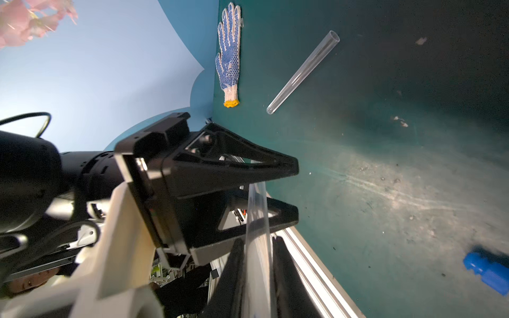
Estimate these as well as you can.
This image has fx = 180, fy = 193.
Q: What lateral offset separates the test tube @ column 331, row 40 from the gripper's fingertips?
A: 87 mm to the right
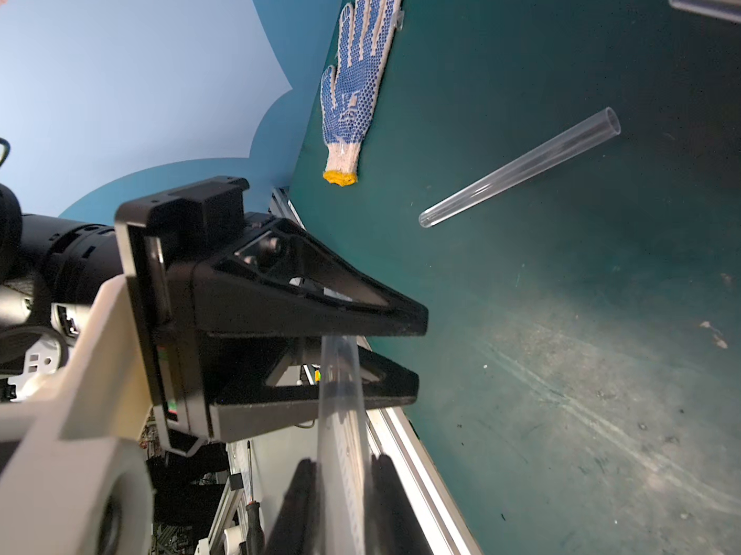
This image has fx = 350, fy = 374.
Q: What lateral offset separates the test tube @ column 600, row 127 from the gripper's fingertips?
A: 148 mm to the right
